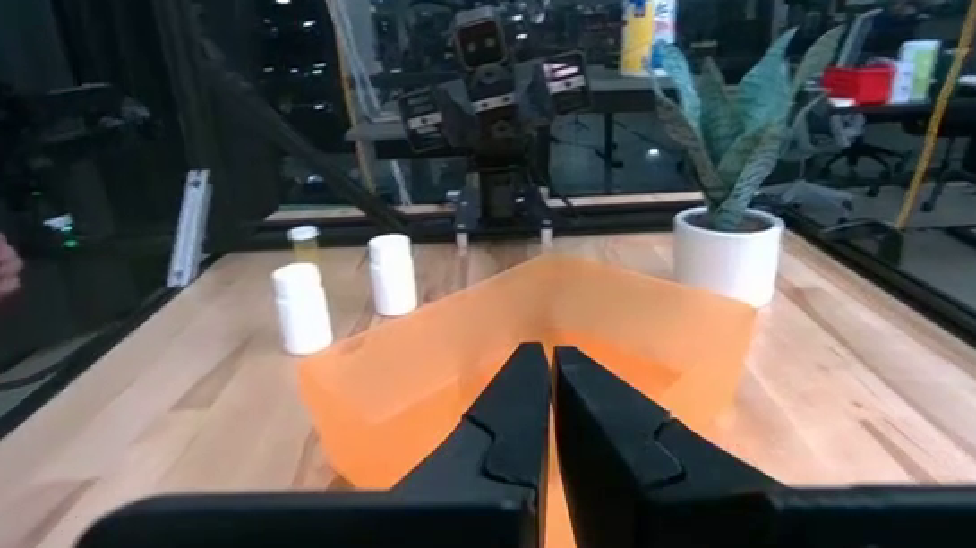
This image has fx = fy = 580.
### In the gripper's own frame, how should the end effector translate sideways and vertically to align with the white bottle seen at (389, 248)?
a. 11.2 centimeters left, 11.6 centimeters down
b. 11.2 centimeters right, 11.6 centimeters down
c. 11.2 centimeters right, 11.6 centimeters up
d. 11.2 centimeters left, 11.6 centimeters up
a.

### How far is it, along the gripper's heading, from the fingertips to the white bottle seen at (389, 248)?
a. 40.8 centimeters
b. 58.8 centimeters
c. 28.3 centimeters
a.

